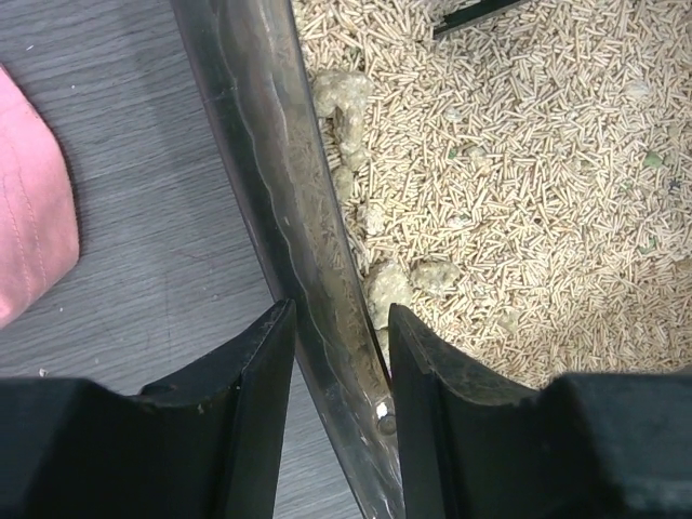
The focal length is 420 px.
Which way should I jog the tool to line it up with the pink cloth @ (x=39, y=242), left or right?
Left
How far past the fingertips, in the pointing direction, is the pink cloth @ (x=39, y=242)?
3.6 centimeters
